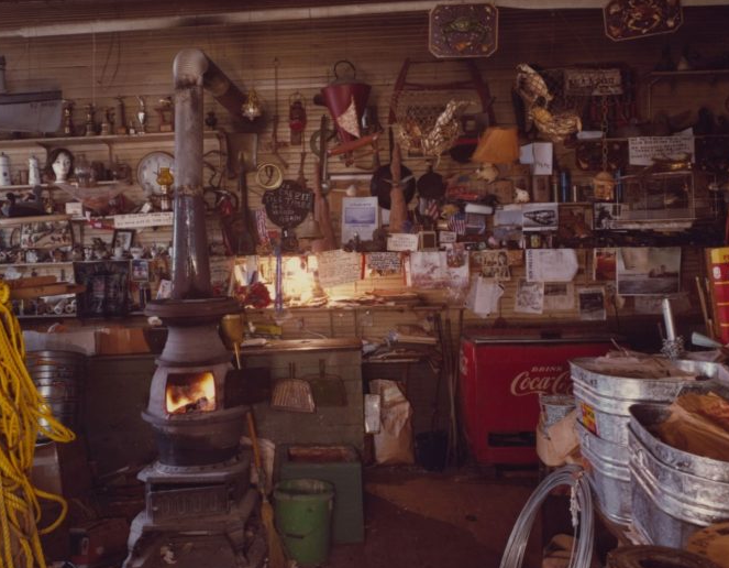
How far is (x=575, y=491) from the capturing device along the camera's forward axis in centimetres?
337

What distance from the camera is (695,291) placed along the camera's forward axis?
7.17m

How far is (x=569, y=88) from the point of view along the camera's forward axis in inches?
279

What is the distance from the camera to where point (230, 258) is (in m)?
7.08

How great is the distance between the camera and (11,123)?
5.63 m

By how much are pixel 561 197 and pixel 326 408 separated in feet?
11.6

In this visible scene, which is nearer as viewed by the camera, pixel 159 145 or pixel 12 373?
pixel 12 373

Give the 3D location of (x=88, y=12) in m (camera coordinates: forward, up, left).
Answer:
(7.17, 3.05, 3.12)

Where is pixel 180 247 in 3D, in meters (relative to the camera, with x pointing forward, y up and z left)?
(4.98, 0.29, 1.45)

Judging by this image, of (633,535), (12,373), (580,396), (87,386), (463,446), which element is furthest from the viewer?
(463,446)

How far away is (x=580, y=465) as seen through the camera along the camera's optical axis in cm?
346

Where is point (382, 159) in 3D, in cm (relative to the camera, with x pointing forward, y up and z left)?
(718, 137, -18)

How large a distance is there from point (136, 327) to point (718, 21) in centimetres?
687

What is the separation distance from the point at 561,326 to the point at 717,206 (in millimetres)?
2096

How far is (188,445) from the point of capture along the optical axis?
459 centimetres

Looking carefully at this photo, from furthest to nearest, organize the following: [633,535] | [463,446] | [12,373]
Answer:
[463,446] > [633,535] > [12,373]

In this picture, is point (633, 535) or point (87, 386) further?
point (87, 386)

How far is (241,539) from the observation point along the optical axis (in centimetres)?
445

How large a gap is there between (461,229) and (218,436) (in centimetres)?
364

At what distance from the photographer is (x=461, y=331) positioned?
7115 mm

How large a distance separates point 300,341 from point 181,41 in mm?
3719

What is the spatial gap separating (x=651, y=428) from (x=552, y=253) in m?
4.63

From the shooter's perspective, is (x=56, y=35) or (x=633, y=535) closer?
(x=633, y=535)
